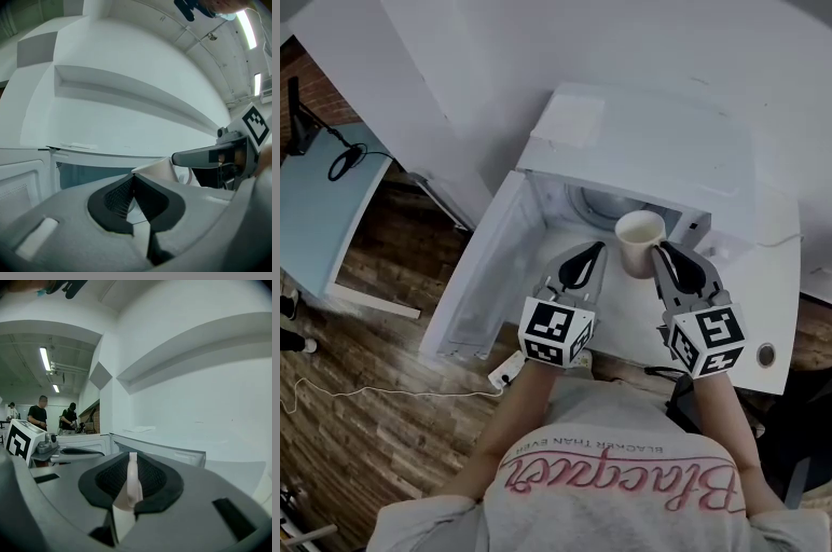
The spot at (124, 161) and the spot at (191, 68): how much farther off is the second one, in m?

0.737 metres

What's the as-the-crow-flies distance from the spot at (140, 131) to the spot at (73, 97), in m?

0.580 metres

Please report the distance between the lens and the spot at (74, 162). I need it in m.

0.160 metres

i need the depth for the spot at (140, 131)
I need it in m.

0.633 metres

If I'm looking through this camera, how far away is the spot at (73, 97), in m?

0.461 metres

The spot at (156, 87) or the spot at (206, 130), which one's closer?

the spot at (156, 87)

